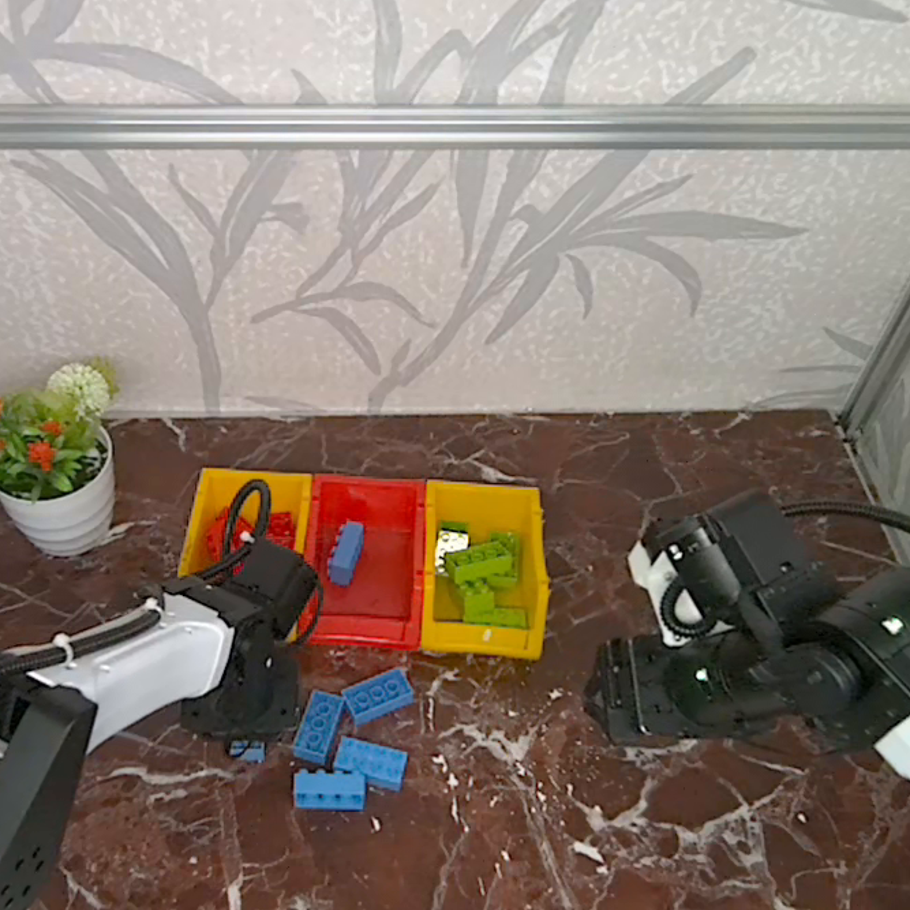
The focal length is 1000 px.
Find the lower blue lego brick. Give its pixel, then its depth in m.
(315, 790), 0.904 m
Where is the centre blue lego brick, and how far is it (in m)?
(381, 766), 0.933 m
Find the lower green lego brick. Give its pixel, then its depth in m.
(485, 569), 1.043 m
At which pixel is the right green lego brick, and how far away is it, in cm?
(480, 609), 102.8 cm
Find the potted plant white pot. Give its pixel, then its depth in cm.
(47, 456), 98.6 cm
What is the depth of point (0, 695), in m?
0.54
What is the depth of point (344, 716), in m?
0.97
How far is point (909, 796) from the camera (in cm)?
92.8
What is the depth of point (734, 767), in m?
0.95
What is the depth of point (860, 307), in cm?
115.7
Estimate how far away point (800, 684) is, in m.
0.51
